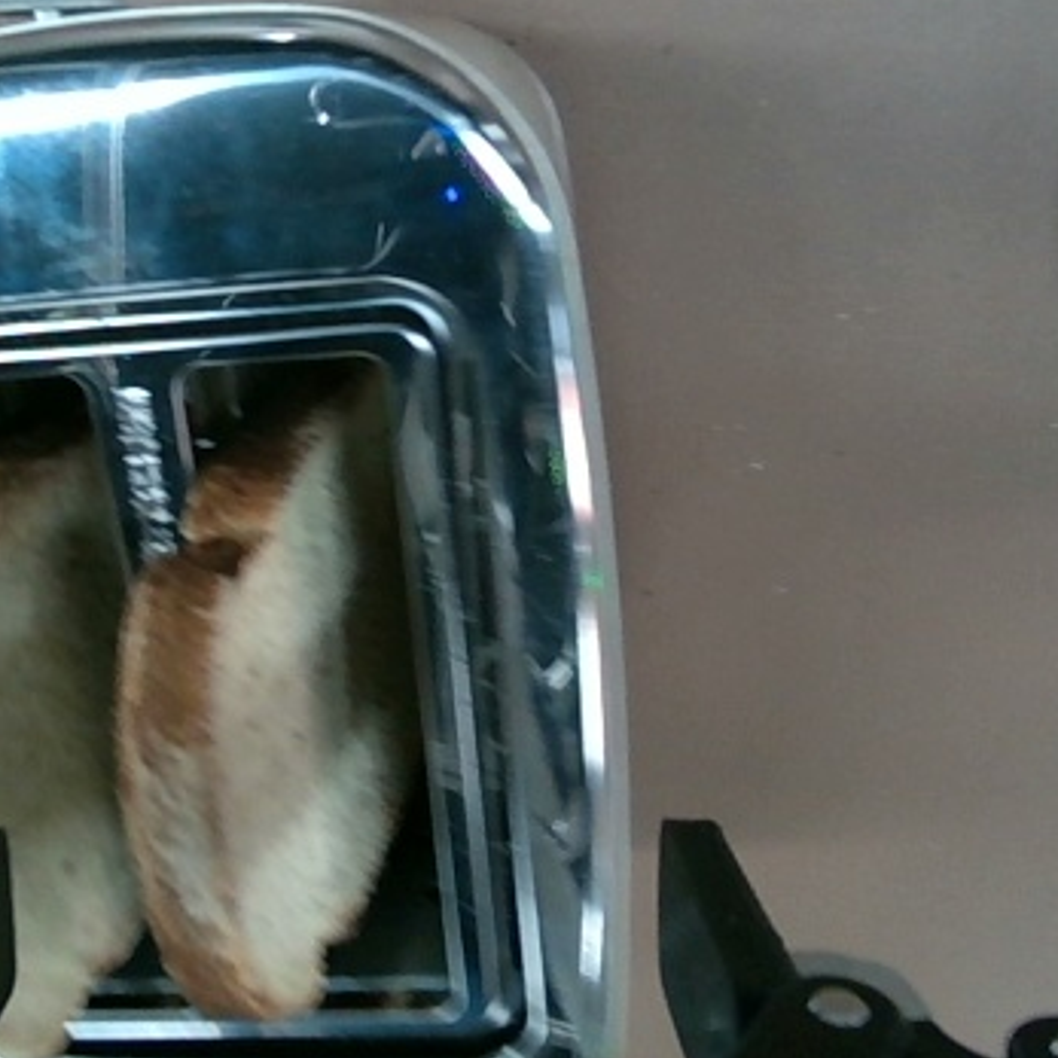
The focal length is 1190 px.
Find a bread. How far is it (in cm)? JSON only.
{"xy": [266, 718], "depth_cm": 19.4}
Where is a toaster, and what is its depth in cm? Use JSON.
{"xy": [89, 214], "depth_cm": 18.8}
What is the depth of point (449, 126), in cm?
18.0
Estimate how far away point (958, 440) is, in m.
0.373
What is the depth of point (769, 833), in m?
0.426
